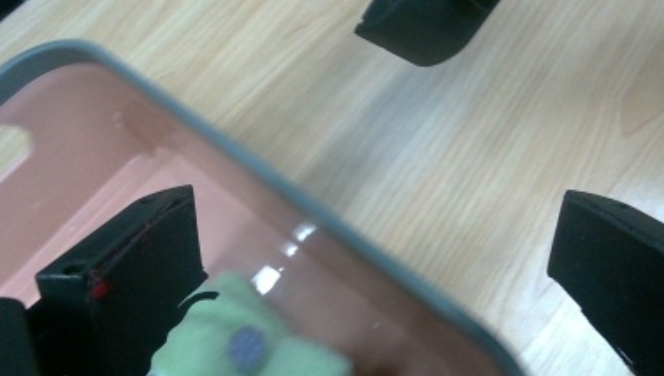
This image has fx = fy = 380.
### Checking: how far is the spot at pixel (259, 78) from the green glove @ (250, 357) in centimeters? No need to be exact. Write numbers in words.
Nineteen centimetres.

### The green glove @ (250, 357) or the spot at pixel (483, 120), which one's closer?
The green glove @ (250, 357).

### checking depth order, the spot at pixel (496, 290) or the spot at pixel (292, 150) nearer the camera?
The spot at pixel (496, 290).

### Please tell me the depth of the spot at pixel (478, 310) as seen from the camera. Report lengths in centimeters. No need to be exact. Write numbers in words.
Nineteen centimetres.

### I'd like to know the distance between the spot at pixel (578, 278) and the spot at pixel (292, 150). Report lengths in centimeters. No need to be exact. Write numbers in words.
Eighteen centimetres.

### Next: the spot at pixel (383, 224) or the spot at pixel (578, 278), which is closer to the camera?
The spot at pixel (578, 278).

